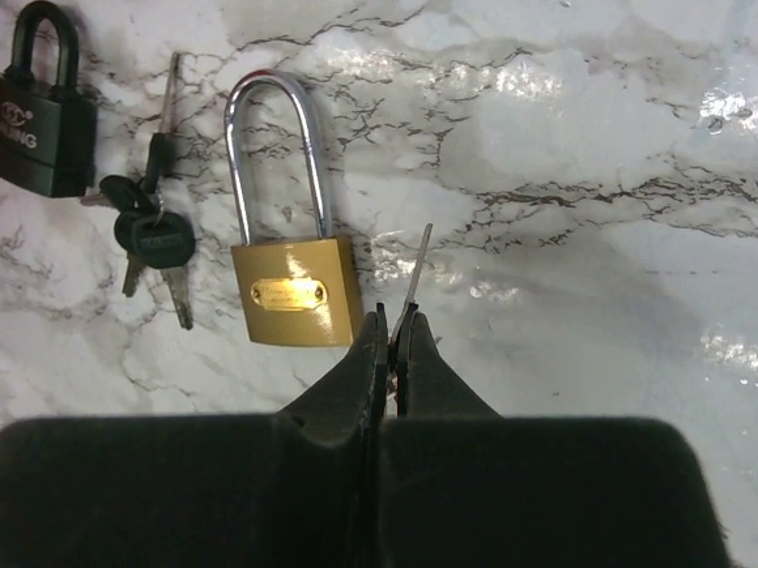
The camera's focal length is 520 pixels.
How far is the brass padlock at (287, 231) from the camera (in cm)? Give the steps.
Physical size ~ 11.3 cm
Edges: (255, 72), (310, 345)
Size in the image = sqrt((310 - 255)**2 + (345 - 72)**2) = 278 px
Depth = focal length * physical size / size in the image = 520 * 11.3 / 278 = 21.1 cm
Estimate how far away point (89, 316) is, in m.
0.301
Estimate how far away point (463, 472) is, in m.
0.032
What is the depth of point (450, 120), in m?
0.186
